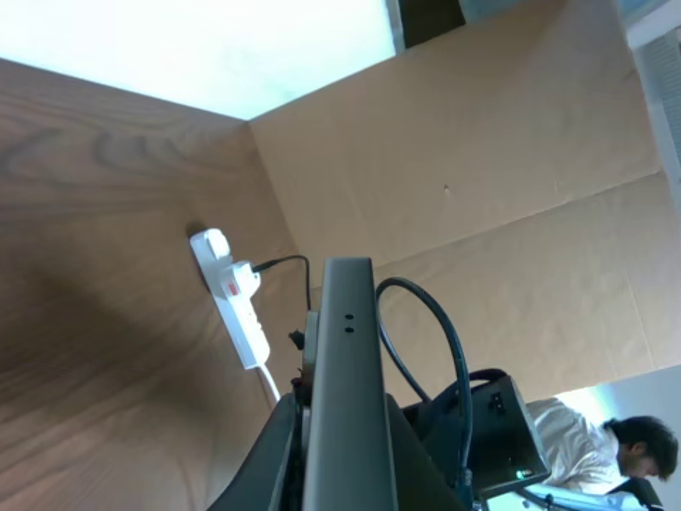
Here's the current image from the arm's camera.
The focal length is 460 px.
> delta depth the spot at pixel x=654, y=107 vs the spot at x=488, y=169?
2131 millimetres.
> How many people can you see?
One person.
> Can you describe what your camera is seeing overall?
A grey metal arm or gripper part rises from the bottom of the view, with black cables and a dark box beside it. Behind it are a wood-grain surface holding a white power strip and large plain tan panels. A dark-haired person in a white top is looking down at the lower right.
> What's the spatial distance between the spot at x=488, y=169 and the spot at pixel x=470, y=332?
357 millimetres.
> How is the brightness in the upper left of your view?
It is very bright and washed out to nearly plain white.
